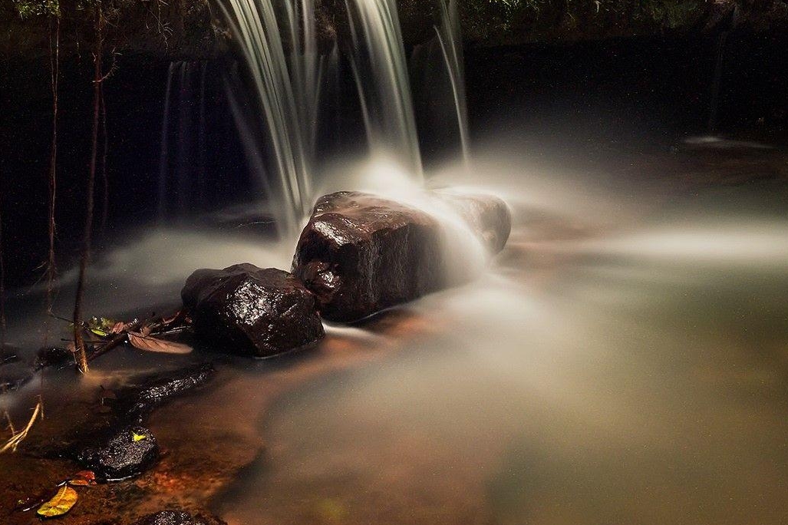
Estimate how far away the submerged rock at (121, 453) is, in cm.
273.8
